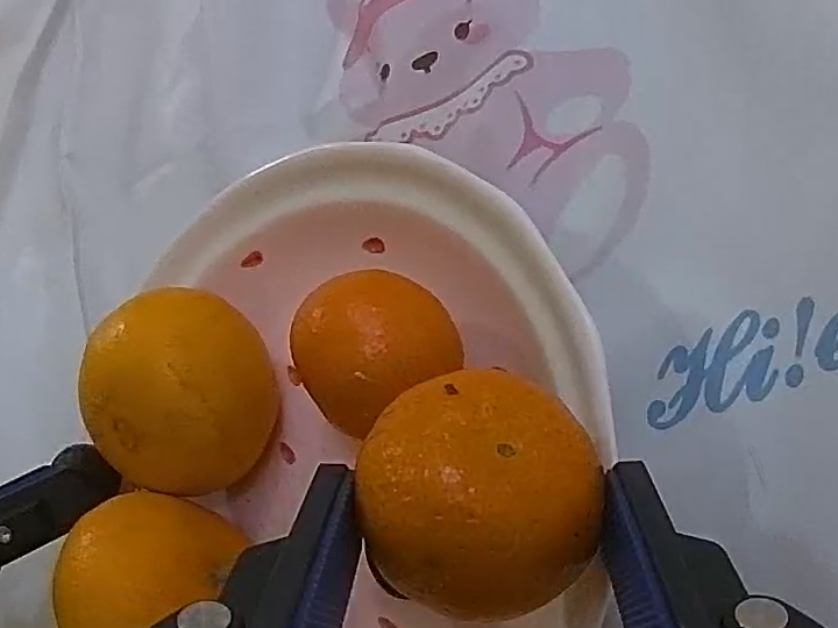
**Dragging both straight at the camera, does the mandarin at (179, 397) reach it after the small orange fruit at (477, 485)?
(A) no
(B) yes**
B

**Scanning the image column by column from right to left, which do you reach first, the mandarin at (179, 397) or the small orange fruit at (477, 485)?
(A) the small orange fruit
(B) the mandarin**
A

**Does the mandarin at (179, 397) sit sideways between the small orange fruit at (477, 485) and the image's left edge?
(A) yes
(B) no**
A

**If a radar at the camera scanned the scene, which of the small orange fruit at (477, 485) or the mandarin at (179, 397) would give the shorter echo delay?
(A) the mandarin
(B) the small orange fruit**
B

